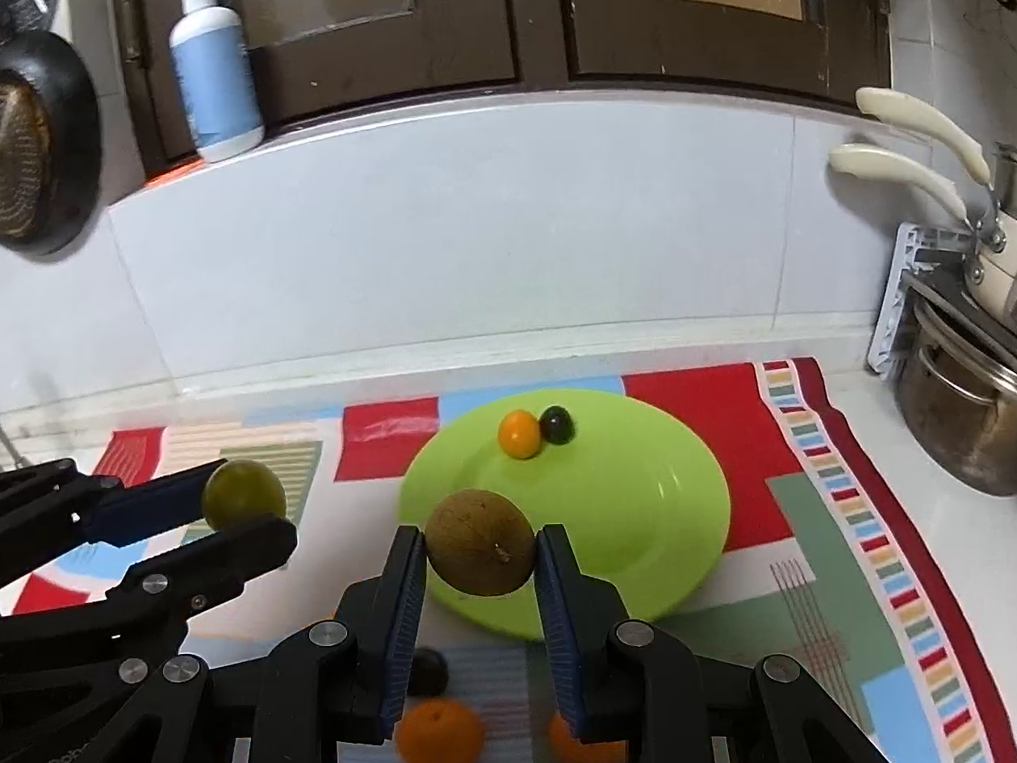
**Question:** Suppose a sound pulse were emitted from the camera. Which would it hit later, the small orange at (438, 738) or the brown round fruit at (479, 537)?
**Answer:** the small orange

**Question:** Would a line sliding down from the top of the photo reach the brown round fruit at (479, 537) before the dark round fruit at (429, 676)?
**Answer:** yes

